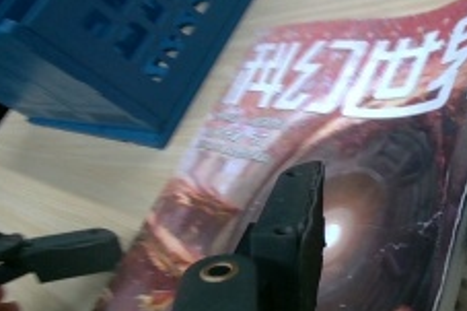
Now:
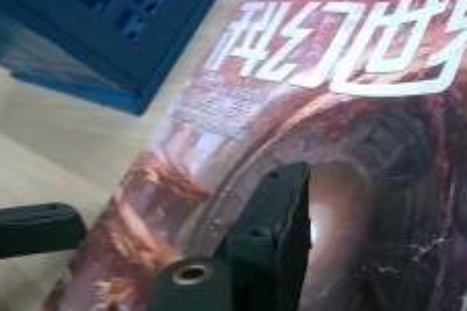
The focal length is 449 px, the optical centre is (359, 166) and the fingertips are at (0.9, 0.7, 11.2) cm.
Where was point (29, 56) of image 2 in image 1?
[57, 100]
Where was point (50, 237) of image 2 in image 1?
[93, 260]
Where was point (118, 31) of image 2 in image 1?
[145, 75]
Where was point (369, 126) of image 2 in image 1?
[380, 142]
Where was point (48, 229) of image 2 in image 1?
[90, 252]
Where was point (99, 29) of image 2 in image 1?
[129, 73]
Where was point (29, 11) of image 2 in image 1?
[72, 60]
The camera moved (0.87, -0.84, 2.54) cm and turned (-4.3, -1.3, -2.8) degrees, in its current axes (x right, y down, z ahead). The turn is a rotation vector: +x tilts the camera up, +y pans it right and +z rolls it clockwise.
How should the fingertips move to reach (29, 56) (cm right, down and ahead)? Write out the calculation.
Same point in image 1: (57, 100)
Lens distortion: small
Corrected for the turn = (57, 100) rotated by (4.3, 1.3, 2.8) degrees = (72, 52)
Shift in x = 72 - 29 = 43 px
Pixels from centre = 72 - 359 = -287 px
Depth = (focal length * move right - pixels from centre * move ahead) / shift = (449 * 0.87 - (-287) * 2.54) / 43 = (390.63 - (-728.98)) / 43 = 1119.61 / 43 = 26.0 cm
Right of the camera ≈ -19.3 cm
Down from the camera ≈ -6.4 cm
Offset = (right, down, depth) - fingertips = (-19.3, -6.4, 26.0) - (0.9, 0.7, 11.2) = (-20.2, -7.1, 14.8) cm
Is that point where the fingertips would close? no
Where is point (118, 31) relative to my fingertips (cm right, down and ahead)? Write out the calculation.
Same point in image 1: (145, 75)
Lens distortion: small
Corrected for the turn = (145, 75) rotated by (4.3, 1.3, 2.8) degrees = (159, 30)
Shift in x = 159 - 118 = 41 px
Pixels from centre = 159 - 359 = -200 px
Depth = (focal length * move right - pixels from centre * move ahead) / shift = (449 * 0.87 - (-200) * 2.54) / 41 = (390.63 - (-508)) / 41 = 898.63 / 41 = 21.9 cm
Right of the camera = (x - centre x) * depth / focal length = (118 - 359) * 21.9 / 449 = -11.8 cm
Down from the camera = (y - centre y) * depth / focal length = (31 - 166) * 21.9 / 449 = -6.6 cm
Offset = (right, down, depth) - fingertips = (-11.8, -6.6, 21.9) - (0.9, 0.7, 11.2) = (-12.7, -7.3, 10.7) cm
Is that point where the fingertips would close? no
